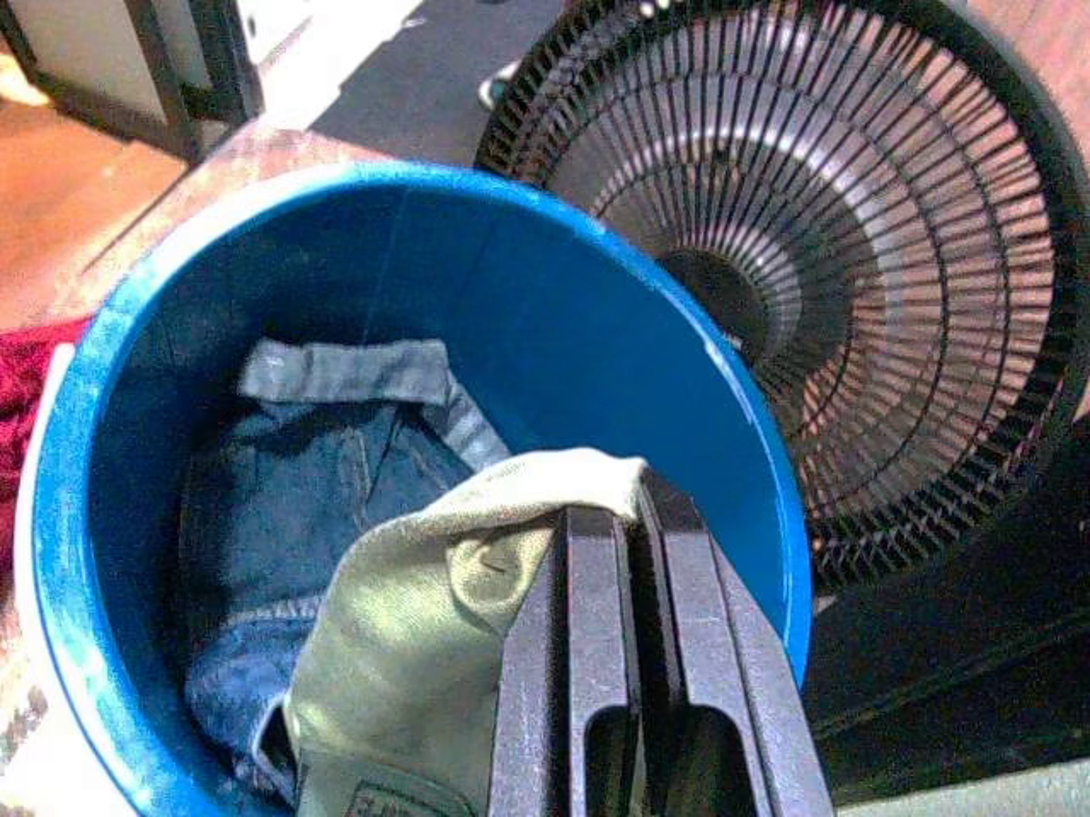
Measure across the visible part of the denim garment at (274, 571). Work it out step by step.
Real size ≈ 22.2 cm
Opposite edges: (190, 708), (417, 340)
Size in the image = sqrt((417 - 190)^2 + (708 - 340)^2) = 432 px
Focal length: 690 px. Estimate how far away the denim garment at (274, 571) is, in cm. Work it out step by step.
Depth = focal length * real size / size in the image = 690 * 22.2 / 432 = 35.5 cm
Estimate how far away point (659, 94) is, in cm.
37.5
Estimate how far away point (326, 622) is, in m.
0.13
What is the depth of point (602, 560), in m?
0.08
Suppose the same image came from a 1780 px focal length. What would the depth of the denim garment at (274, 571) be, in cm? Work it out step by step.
Depth = focal length * real size / size in the image = 1780 * 22.2 / 432 = 91.5 cm
